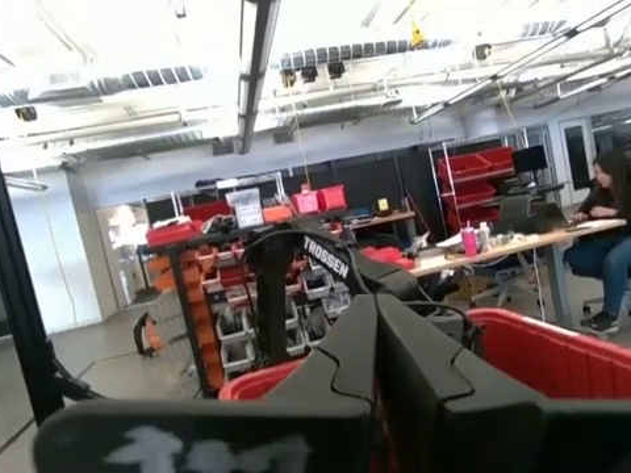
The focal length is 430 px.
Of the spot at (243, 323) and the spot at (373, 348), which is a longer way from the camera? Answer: the spot at (243, 323)
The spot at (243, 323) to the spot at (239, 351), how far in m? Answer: 0.17 m
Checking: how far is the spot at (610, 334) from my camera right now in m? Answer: 2.70 m
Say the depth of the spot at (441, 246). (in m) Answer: 2.71 m
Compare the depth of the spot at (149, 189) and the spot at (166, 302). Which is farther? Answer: the spot at (149, 189)
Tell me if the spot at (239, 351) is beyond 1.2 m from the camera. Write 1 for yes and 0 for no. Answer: 1
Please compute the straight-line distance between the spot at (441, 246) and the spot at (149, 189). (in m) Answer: 3.48 m
